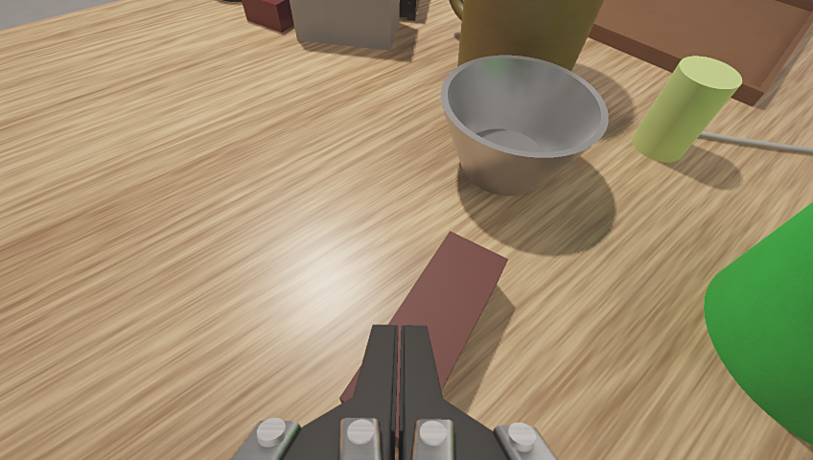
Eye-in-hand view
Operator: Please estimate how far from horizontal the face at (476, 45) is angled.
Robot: Roughly 87°.
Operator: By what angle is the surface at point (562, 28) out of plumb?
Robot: Roughly 2°.
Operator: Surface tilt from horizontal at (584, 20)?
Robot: Roughly 88°.
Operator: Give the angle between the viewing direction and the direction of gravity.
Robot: Roughly 36°.
